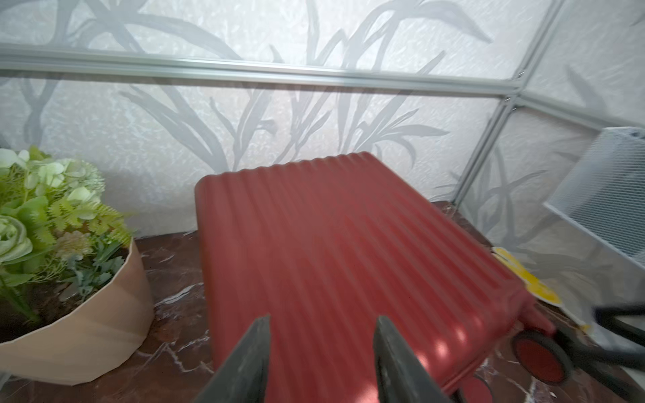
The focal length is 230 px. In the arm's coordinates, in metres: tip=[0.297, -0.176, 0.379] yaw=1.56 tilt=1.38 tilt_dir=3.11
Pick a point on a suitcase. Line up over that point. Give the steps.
Suitcase: at (328, 248)
Going straight down, the gripper lands: below the image
Gap right in the image ≈ 0.025 m
Gap up in the image ≈ 0.159 m
Image right, in the arm's axes = (cos(yaw), sin(yaw)) = (cos(1.56), sin(1.56)) = (0.011, 1.000)
Image up, in the arm's axes = (-sin(yaw), cos(yaw)) = (-1.000, 0.011)
Move = gap right × image right + gap up × image up = 0.025 × (0.011, 1.000) + 0.159 × (-1.000, 0.011) = (-0.159, 0.027) m
Goal = tip + move = (0.297, -0.176) + (-0.159, 0.027) = (0.138, -0.149) m
Distance to move = √((-0.159)² + 0.027²) = 0.161 m
Lined up to begin with (within 0.02 m)? 0.161 ≥ 0.02, so no
